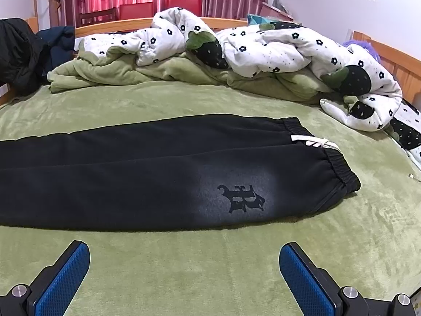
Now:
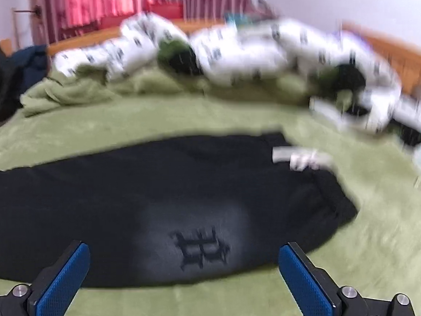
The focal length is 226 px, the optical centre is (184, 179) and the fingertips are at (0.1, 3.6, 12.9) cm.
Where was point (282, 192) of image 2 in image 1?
[302, 165]
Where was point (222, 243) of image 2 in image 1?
[258, 196]
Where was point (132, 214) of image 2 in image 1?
[183, 172]
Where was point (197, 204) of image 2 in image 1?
[236, 166]
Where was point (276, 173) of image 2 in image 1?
[296, 149]
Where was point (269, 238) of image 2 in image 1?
[293, 197]
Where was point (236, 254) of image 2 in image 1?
[269, 205]
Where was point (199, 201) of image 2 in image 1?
[238, 164]
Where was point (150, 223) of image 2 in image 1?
[201, 178]
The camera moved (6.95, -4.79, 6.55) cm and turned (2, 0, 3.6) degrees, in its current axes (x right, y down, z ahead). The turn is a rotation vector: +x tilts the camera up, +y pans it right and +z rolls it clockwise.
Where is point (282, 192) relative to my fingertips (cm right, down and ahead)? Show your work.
Match in image 1: (302, 165)
Lens distortion: too large to triangulate
Depth by eye ≈ 30.8 cm
Right of the camera ≈ 14.3 cm
Down from the camera ≈ 1.8 cm
Offset = (right, down, depth) - fingertips = (14.3, 1.8, 30.8) - (0.1, 3.6, 12.9) = (14.2, -1.8, 17.9) cm
Is that point where the fingertips would close? no
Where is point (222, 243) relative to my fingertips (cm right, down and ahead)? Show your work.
Match in image 1: (258, 196)
Lens distortion: small
Corrected for the turn = (258, 196) rotated by (-2, 0, -3.6) degrees = (259, 199)
Parallax in y = 199 - 243 = -44 px
Pixels from centre = 199 - 179 = 20 px
Depth = (focal length * move down - pixels from centre * move ahead) / parallax = (226 * (-4.79) - 20 * 6.55) / (-44) = (-1082.54 - 131) / (-44) = -1213.54 / (-44) = 27.6 cm
Right of the camera ≈ 4.8 cm
Down from the camera ≈ 8.0 cm
Offset = (right, down, depth) - fingertips = (4.8, 8.0, 27.6) - (0.1, 3.6, 12.9) = (4.7, 4.4, 14.7) cm
Is that point where the fingertips would close? no
